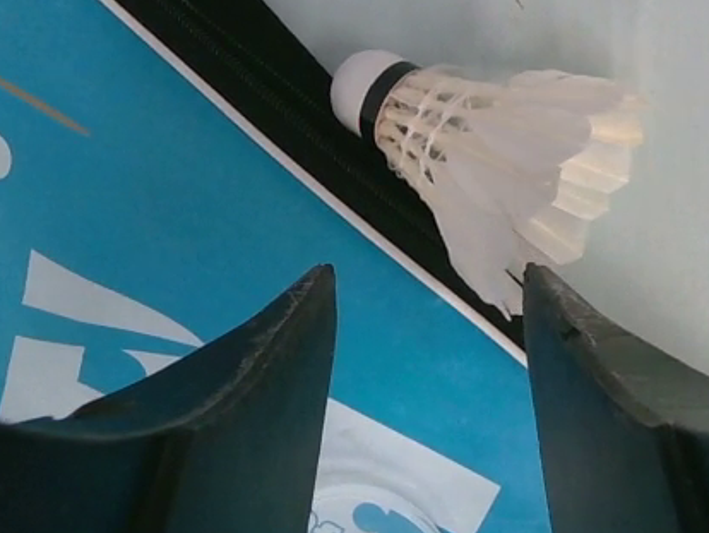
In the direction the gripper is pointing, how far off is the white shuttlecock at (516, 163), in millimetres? 34 mm more.
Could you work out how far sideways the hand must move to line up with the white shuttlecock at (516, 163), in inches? 0.9 in to the right, roughly.
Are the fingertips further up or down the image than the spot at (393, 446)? In the image, the fingertips appear further up.
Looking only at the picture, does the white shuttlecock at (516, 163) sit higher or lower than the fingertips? In the picture, the white shuttlecock at (516, 163) appears higher than the fingertips.
